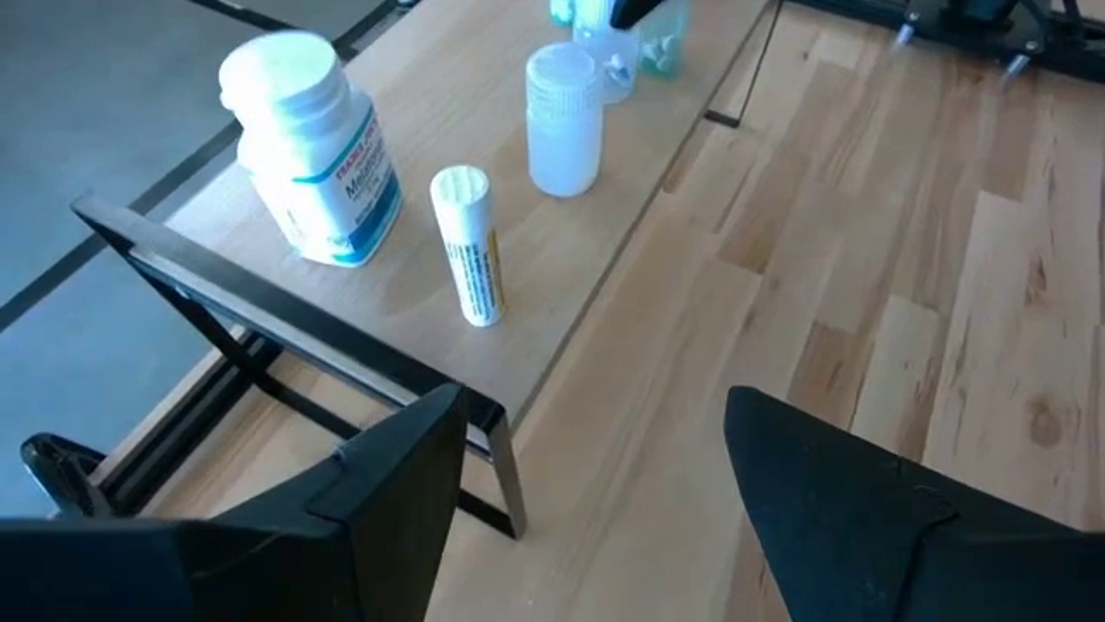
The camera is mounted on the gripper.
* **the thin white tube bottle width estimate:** 1.7 centimetres
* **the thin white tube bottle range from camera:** 18.1 centimetres
